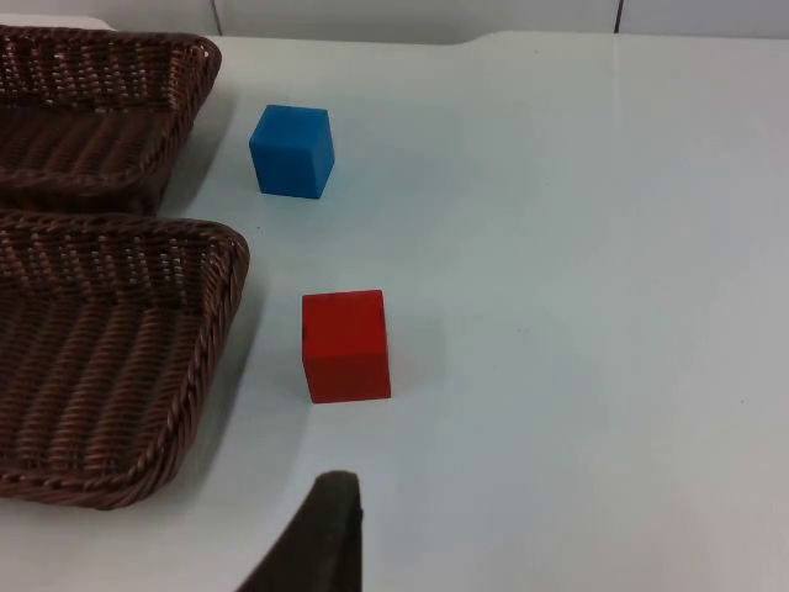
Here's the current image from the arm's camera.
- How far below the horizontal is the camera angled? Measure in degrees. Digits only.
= 48
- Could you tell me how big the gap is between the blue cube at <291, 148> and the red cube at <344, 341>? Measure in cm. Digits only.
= 14.4
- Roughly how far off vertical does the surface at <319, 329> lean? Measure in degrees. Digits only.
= 89
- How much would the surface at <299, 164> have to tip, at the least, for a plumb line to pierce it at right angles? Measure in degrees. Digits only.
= 88
